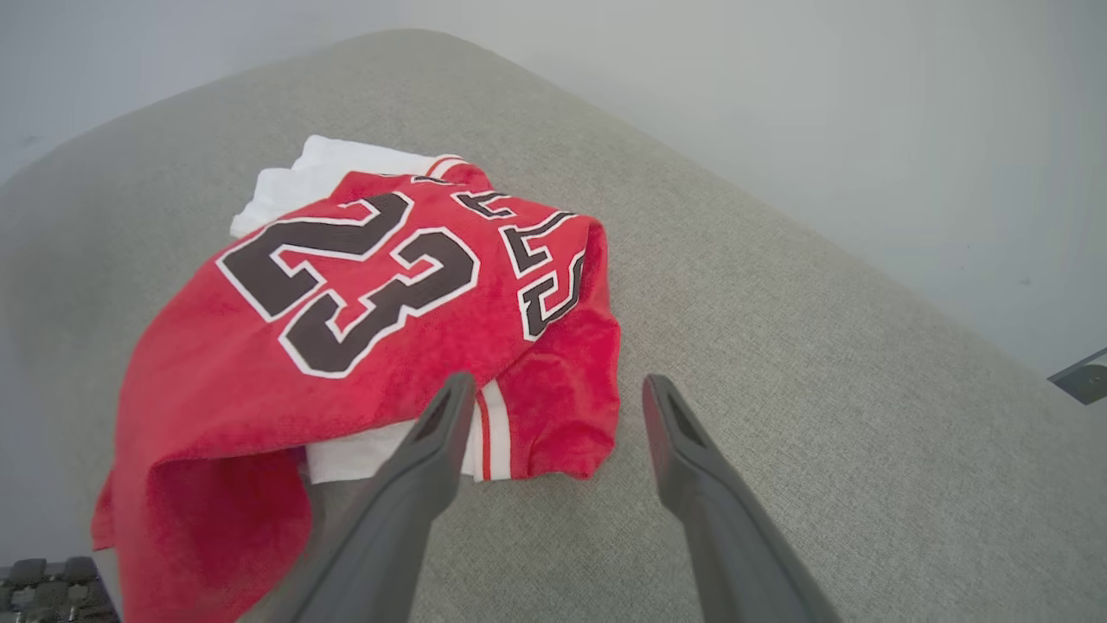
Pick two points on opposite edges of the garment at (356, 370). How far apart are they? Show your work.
True span ~ 20.3 cm
Opposite edges: (113, 468), (606, 270)
Span in pixels = sqrt((606 - 113)**2 + (468 - 270)**2) = 531 px
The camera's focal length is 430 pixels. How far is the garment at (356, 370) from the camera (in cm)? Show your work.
Depth = focal length * true span / span in pixels = 430 * 20.3 / 531 = 16.4 cm
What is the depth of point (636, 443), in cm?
21.6
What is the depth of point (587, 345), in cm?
20.9
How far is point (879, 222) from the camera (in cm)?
48.6
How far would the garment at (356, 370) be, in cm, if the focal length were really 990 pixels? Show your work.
Depth = focal length * true span / span in pixels = 990 * 20.3 / 531 = 37.8 cm
